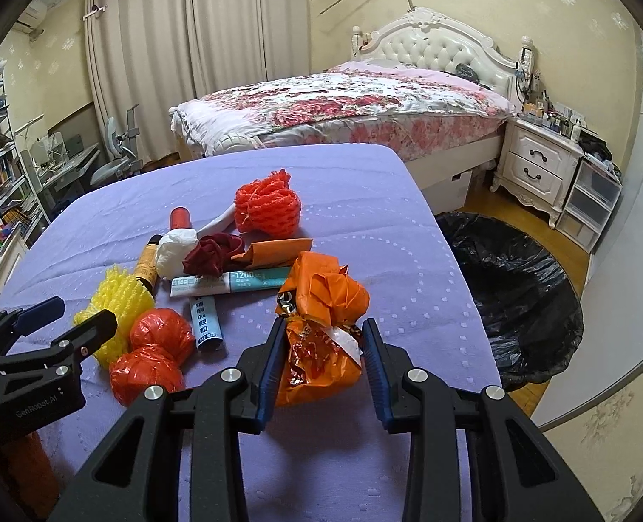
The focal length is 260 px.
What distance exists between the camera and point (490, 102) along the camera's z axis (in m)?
0.99

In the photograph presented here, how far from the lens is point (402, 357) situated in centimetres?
8.7

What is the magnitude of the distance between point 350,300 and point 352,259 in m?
0.10

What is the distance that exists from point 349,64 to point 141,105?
2056mm

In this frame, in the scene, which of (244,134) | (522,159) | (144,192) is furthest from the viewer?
(522,159)

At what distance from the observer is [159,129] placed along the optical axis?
2.07m

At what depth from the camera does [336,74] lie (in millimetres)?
1766

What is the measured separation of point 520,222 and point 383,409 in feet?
5.46

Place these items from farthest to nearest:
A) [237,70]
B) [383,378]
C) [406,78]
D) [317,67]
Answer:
[317,67], [237,70], [406,78], [383,378]

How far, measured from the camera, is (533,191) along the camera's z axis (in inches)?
46.46

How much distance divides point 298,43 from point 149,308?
10.917 ft

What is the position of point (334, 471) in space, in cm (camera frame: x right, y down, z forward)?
(0.6, 10.3, 9.8)

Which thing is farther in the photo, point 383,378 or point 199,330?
point 199,330

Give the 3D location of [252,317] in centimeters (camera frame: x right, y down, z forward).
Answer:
(-4.7, 3.8, 17.2)

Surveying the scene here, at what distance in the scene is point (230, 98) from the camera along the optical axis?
102.6 centimetres

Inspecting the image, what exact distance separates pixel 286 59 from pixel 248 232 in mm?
3115

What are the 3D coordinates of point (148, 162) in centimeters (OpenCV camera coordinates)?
(-185.1, -104.4, 220.2)

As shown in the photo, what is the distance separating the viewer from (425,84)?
1237 millimetres

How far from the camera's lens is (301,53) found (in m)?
2.38

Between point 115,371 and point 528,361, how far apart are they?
43.6cm

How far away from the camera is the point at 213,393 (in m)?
0.07

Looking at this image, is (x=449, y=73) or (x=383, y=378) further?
(x=449, y=73)

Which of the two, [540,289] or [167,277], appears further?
[540,289]
